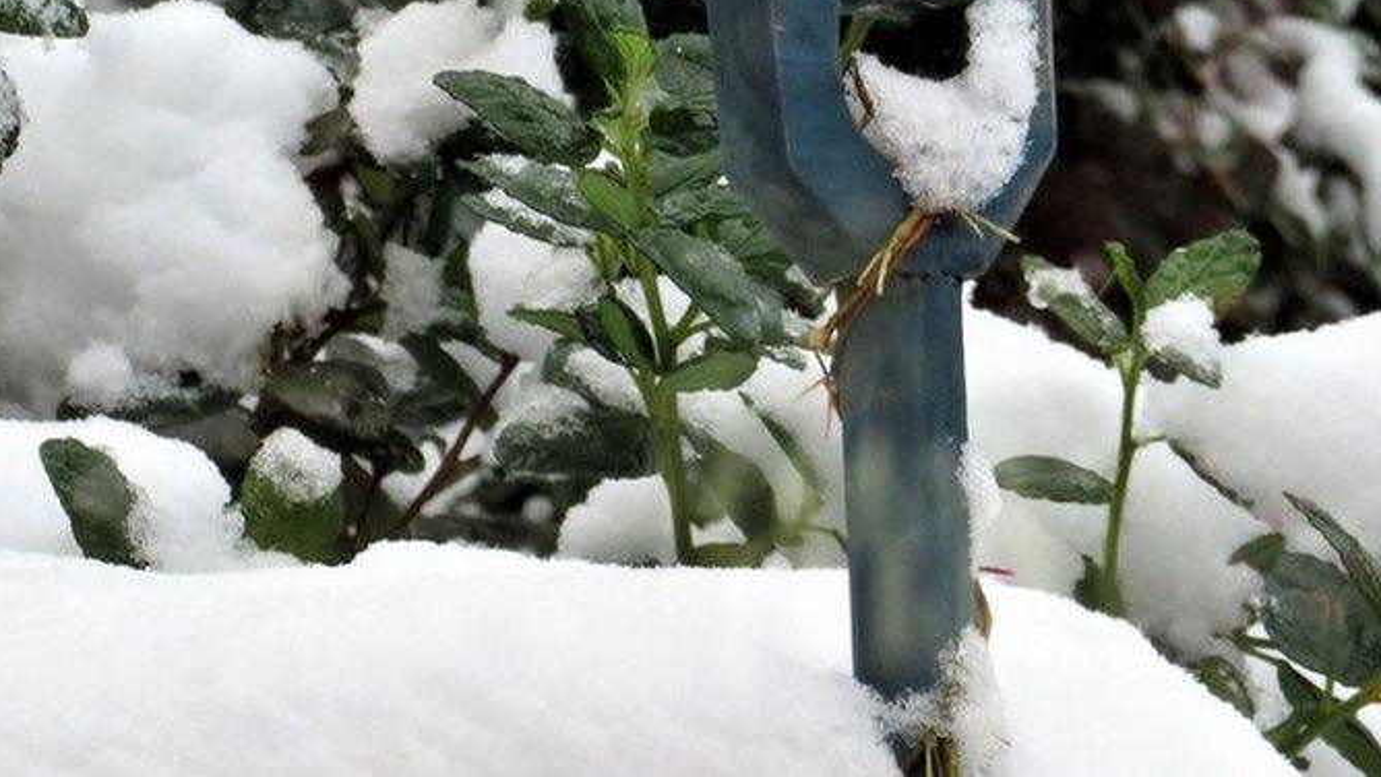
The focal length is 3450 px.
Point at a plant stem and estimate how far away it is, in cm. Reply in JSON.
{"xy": [1121, 484], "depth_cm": 88.3}
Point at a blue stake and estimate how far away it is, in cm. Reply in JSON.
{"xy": [858, 215], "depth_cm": 63.8}
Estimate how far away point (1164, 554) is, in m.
0.912
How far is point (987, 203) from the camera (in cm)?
64.4
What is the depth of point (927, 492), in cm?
64.9
